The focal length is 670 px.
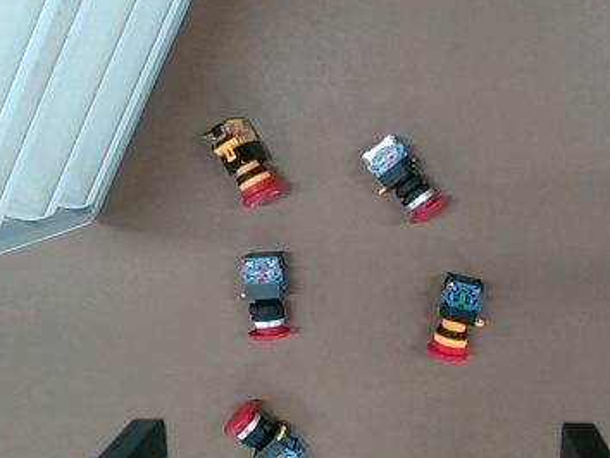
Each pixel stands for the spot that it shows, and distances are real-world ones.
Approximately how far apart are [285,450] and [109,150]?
1.031 ft

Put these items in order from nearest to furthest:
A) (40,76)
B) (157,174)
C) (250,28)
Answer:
(40,76), (250,28), (157,174)

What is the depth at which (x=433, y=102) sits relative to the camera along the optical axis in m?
0.583

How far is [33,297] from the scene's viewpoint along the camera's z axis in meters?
0.679

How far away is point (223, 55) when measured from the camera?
0.607 m

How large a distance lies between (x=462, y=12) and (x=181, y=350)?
0.408 meters

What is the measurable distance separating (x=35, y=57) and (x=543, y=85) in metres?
0.396

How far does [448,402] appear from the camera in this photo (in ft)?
2.067

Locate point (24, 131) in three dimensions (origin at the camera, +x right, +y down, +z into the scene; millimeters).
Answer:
(-186, -66, 479)

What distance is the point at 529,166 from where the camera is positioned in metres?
0.578

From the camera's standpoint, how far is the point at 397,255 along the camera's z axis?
61.3 cm

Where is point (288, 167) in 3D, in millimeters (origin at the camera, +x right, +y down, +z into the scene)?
(-13, -56, 615)

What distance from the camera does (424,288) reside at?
614mm

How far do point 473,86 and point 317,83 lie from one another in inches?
5.43

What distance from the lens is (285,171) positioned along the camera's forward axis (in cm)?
61.6

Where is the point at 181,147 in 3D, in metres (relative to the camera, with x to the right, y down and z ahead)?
(-0.110, -0.075, 0.628)

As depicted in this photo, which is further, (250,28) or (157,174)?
(157,174)

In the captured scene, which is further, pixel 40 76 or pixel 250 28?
pixel 250 28

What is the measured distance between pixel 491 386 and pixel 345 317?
154 mm

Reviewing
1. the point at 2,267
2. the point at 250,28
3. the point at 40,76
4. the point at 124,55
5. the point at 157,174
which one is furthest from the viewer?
the point at 2,267

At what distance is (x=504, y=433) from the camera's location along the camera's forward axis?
62.7cm

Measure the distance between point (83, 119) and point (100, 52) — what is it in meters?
0.058

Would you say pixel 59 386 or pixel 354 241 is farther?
pixel 59 386
